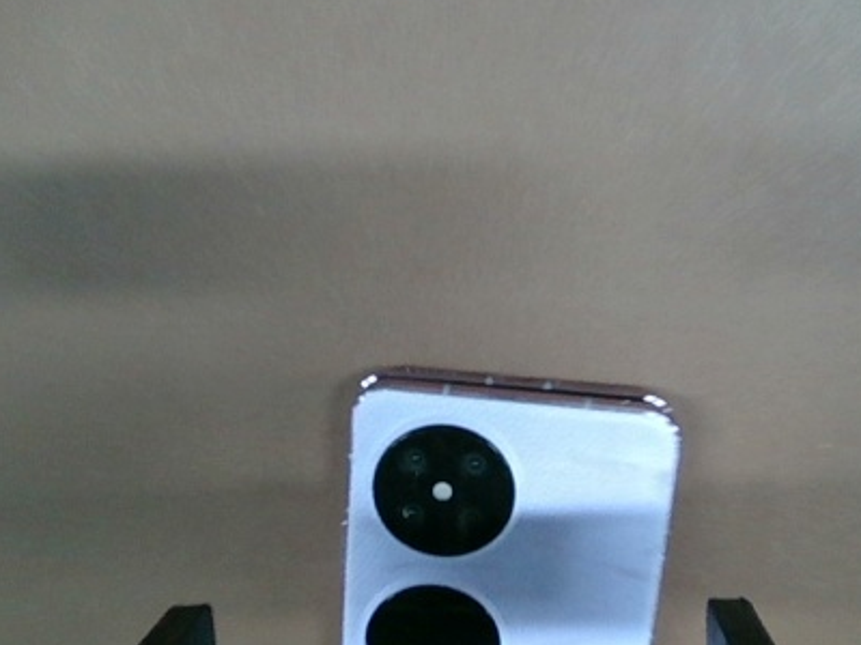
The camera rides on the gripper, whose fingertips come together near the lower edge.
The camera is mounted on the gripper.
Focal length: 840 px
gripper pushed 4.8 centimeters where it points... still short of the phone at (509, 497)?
no
